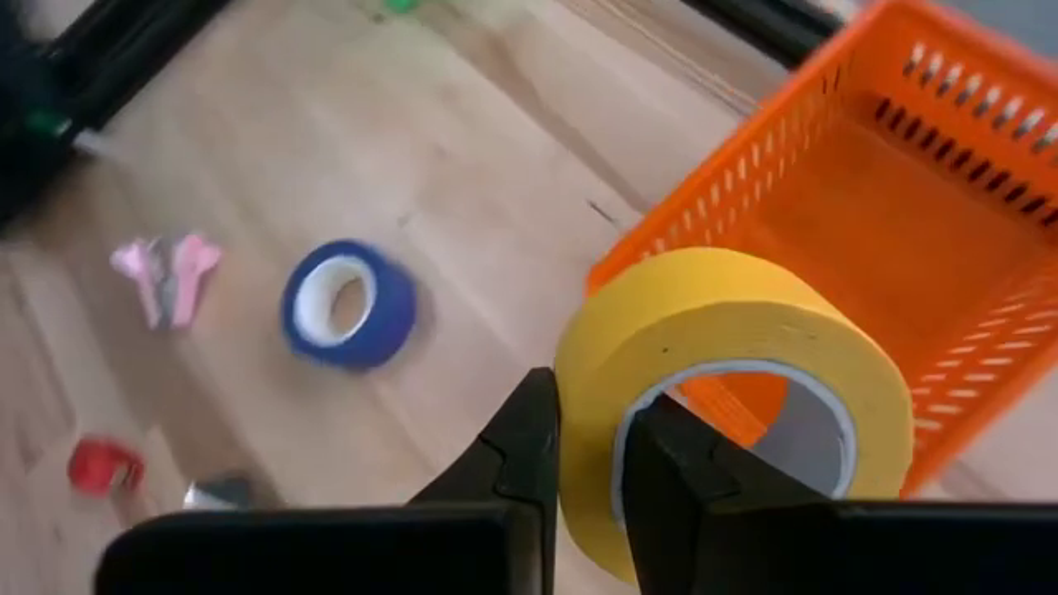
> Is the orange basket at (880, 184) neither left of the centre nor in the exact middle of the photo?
yes
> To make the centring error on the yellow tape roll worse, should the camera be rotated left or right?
left
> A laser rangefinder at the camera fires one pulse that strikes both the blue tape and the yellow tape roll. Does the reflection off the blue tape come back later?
yes
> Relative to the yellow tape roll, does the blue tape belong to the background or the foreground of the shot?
the background
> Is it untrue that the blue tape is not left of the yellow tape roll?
yes
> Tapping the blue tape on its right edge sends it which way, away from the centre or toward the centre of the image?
away from the centre
